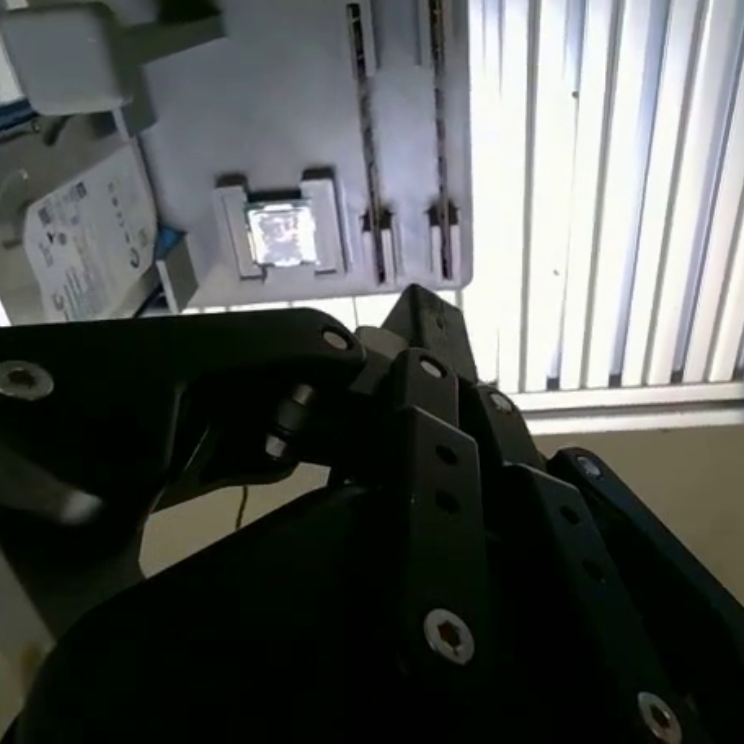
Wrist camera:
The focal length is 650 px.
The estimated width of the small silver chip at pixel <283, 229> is 4 centimetres.
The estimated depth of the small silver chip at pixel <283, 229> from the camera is 35 centimetres.
